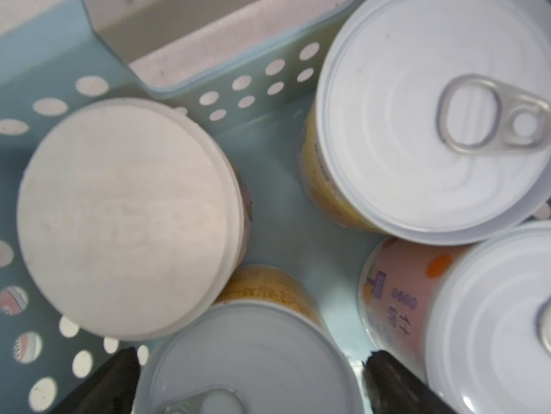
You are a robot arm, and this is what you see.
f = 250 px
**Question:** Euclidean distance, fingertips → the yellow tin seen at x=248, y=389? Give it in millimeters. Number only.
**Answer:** 12

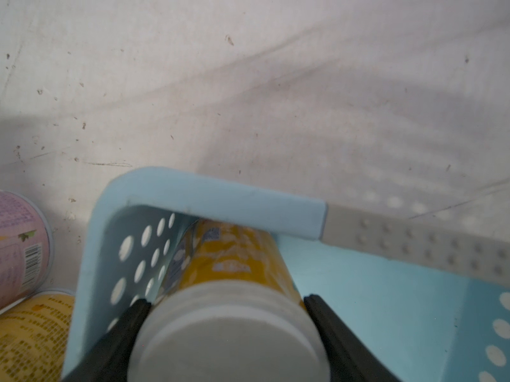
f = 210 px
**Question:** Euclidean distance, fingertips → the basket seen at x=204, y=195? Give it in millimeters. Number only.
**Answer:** 59

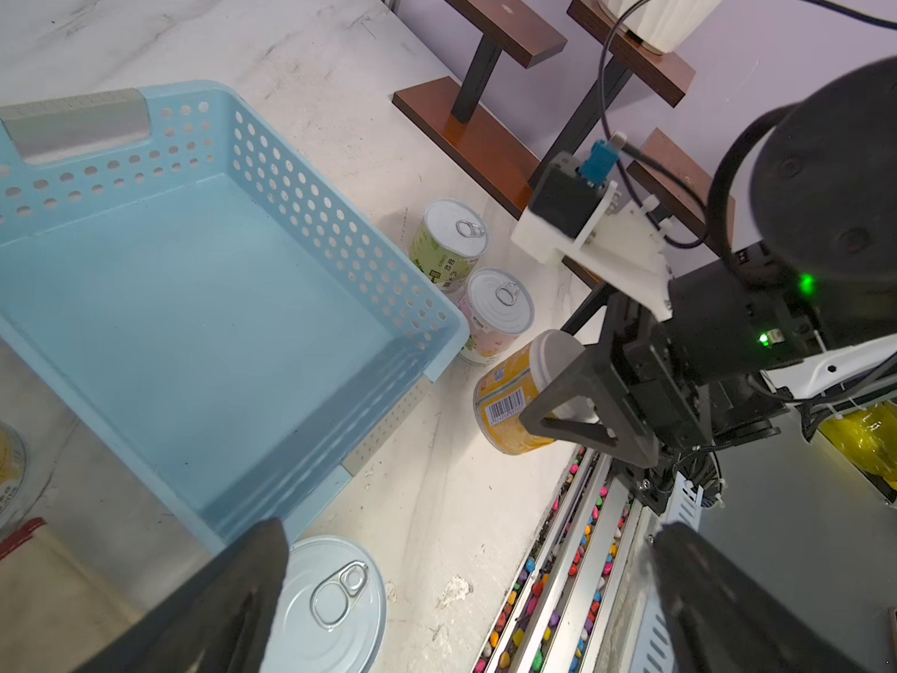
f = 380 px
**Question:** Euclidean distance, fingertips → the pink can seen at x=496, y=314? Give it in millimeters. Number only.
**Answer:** 283

